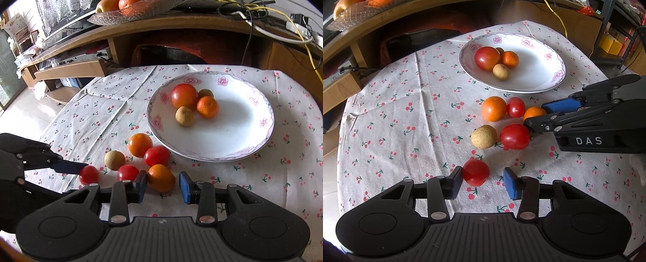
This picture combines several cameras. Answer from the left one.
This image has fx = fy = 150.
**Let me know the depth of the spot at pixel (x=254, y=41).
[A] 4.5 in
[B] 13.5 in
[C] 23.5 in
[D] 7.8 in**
B

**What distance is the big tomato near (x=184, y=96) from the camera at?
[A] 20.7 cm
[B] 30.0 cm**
A

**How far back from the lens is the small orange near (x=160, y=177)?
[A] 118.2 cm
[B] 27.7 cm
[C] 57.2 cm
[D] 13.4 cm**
D

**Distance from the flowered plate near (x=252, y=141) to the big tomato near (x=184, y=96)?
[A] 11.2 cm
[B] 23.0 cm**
A

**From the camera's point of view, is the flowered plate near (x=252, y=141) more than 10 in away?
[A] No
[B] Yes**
A

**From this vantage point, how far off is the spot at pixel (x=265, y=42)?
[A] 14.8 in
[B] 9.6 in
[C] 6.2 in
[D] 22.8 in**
B

